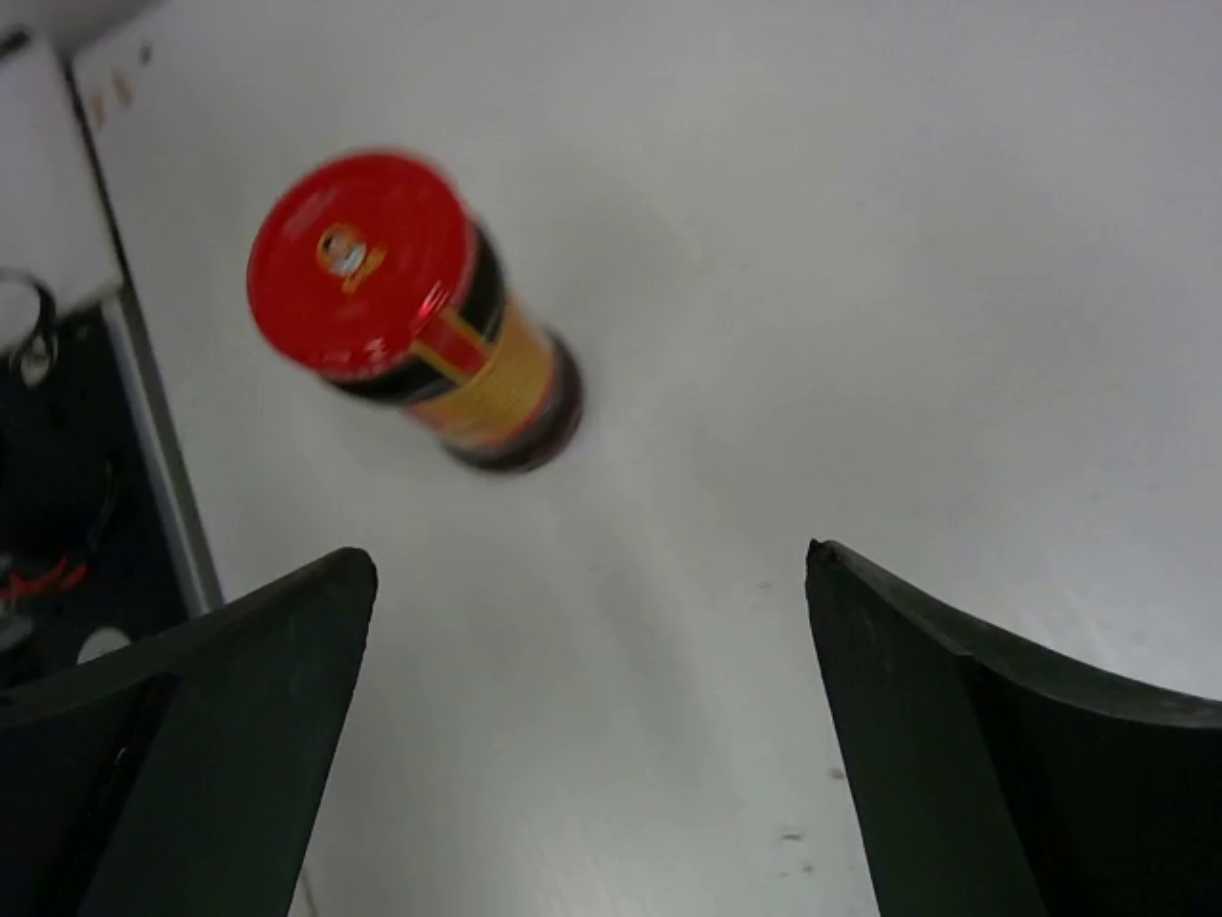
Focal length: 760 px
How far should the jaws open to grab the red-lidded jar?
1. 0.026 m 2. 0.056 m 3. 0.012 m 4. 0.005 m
2
